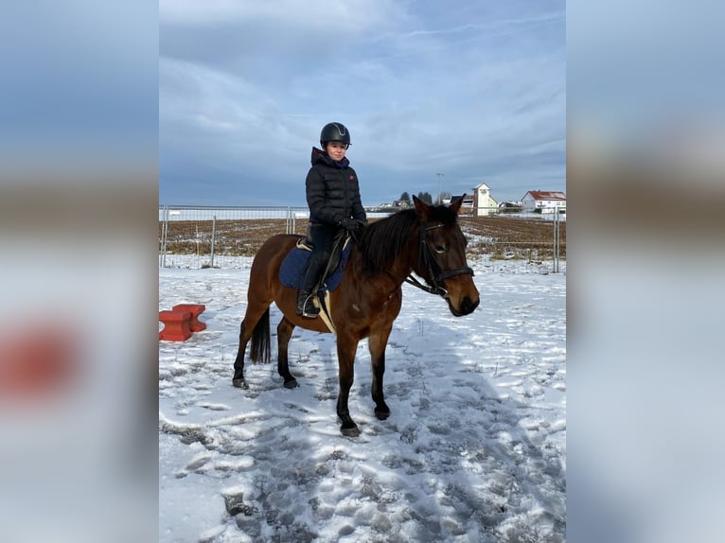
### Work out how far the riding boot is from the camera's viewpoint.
3.4 meters

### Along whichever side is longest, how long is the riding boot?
0.4 meters

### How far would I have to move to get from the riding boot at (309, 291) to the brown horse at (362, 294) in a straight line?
0.5 meters

